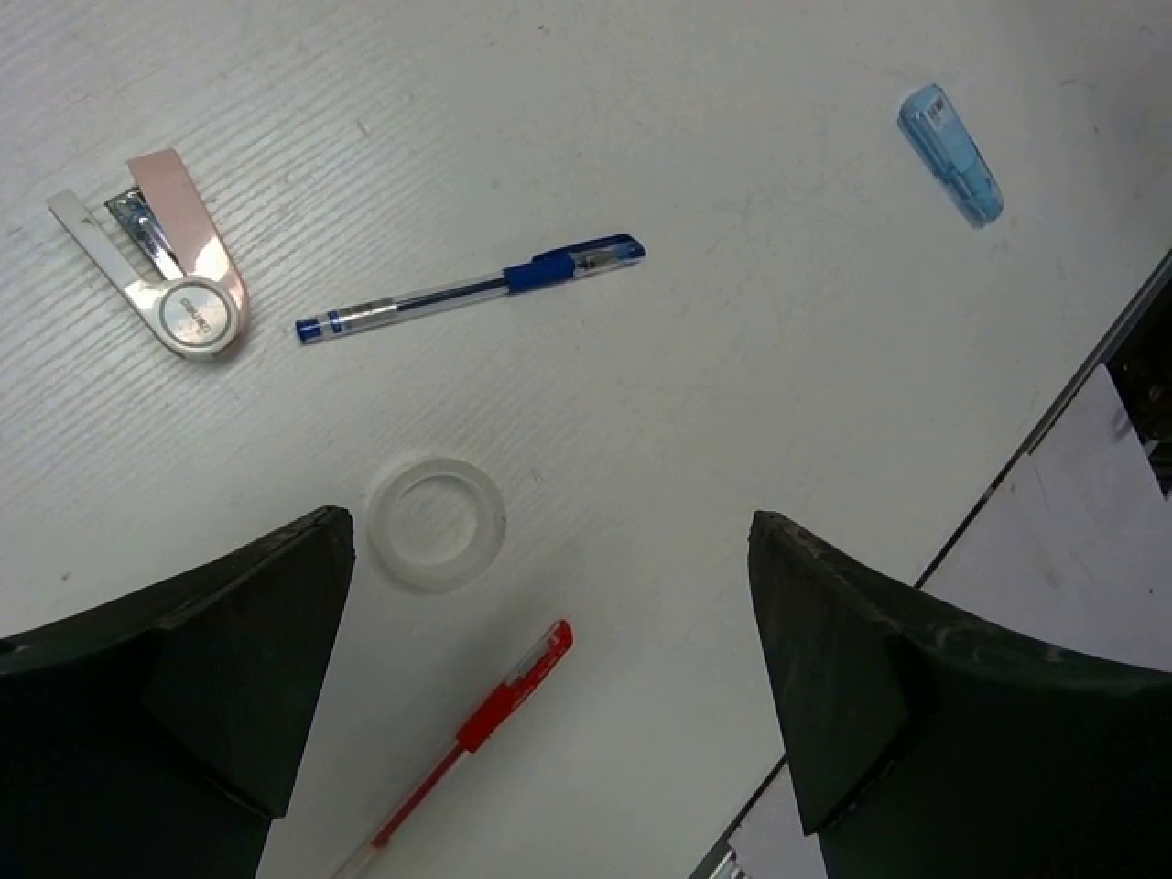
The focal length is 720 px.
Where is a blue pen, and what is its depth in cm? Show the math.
Position in the image: (592, 257)
Edge pixels: (297, 331), (642, 245)
Size in pixels = √((642 - 297)² + (331 - 245)²) = 356 px
Real size ≈ 14.9 cm
Depth = focal length · real size / size in pixels = 720 · 14.9 / 356 = 30.1 cm
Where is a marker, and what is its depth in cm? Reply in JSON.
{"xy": [510, 694], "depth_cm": 30.0}
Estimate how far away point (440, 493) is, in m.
0.290
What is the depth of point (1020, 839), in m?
0.062
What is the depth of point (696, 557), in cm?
34.2
